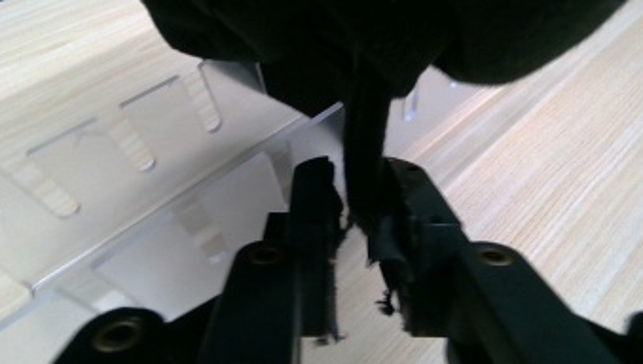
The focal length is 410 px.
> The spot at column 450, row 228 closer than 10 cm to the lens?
Yes
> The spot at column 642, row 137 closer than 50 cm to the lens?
Yes
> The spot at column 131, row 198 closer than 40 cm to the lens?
Yes
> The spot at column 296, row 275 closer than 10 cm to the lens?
Yes
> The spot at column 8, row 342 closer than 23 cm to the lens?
Yes
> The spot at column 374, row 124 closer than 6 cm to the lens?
No
